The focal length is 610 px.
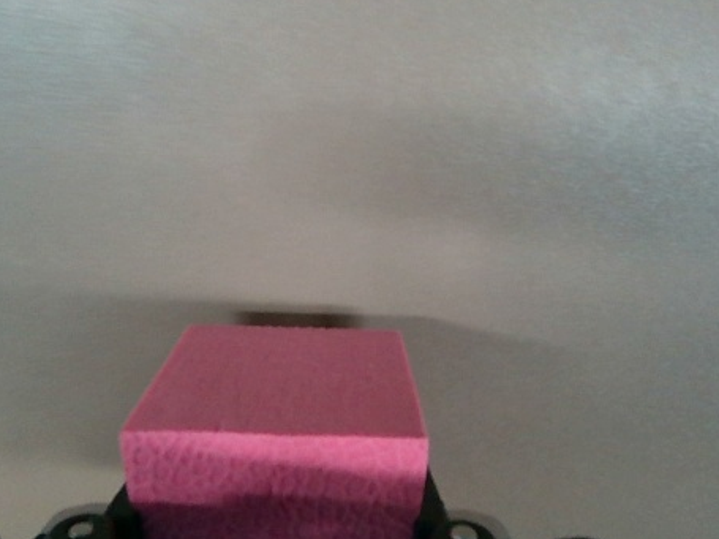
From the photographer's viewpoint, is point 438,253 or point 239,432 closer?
point 239,432

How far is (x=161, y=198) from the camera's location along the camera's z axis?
18.3cm

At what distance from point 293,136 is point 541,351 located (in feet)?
0.340

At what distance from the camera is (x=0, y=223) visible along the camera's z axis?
0.184 metres

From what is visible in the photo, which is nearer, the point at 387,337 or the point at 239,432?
the point at 239,432

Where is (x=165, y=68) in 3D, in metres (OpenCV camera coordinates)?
(-0.056, -0.058, 0.173)

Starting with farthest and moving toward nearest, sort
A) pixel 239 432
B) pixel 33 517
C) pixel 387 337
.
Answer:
pixel 33 517 > pixel 387 337 > pixel 239 432

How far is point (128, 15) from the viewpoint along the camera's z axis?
0.169 metres

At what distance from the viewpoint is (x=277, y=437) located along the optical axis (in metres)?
0.114

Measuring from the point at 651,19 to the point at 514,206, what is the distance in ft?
0.207

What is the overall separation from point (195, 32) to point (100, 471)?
0.150 metres

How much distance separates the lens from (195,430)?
114 millimetres

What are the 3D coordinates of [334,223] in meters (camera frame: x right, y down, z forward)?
(-0.008, -0.014, 0.187)

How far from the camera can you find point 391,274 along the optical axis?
19.2 centimetres

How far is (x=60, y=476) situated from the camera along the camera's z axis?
20.9 cm

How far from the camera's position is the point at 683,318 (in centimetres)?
19.8

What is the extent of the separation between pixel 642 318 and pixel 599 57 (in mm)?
81

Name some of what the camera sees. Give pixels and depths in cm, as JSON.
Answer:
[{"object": "red block", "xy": [272, 430], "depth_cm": 11.5}]
